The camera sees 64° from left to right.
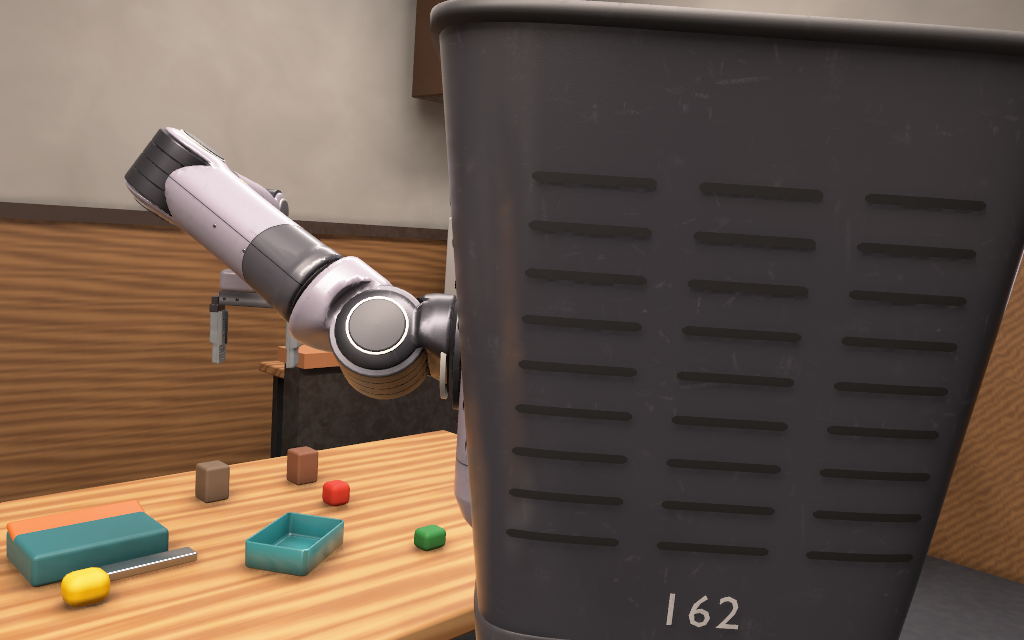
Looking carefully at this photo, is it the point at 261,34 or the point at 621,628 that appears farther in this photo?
the point at 261,34

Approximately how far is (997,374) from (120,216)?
3707 mm

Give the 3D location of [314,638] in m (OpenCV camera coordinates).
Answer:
(-0.266, 0.430, 1.116)

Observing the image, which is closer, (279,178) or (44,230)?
(44,230)

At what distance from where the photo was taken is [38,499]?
1561 mm

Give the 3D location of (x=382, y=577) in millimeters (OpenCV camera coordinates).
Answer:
(-207, 411, 1321)

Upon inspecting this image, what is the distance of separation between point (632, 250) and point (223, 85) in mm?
3663

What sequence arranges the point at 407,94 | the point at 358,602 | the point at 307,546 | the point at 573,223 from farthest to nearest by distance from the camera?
the point at 407,94, the point at 307,546, the point at 358,602, the point at 573,223

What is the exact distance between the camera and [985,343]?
1.597 ft

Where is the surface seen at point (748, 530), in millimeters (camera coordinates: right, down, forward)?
(144, 128, 504)

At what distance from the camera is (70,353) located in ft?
11.109

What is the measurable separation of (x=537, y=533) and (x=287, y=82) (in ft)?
12.480

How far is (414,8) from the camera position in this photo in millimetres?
4394

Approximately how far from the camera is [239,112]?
12.400 ft

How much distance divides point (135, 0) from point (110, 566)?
2887 mm

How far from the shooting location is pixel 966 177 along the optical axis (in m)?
0.455

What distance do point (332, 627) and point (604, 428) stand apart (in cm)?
81.2

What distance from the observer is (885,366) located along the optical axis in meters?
0.480

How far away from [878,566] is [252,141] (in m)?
3.755

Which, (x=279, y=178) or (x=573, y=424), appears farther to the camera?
(x=279, y=178)

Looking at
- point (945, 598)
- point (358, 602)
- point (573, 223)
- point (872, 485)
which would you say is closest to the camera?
point (573, 223)

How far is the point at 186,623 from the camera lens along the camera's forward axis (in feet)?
3.717

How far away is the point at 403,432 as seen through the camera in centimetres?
249.7
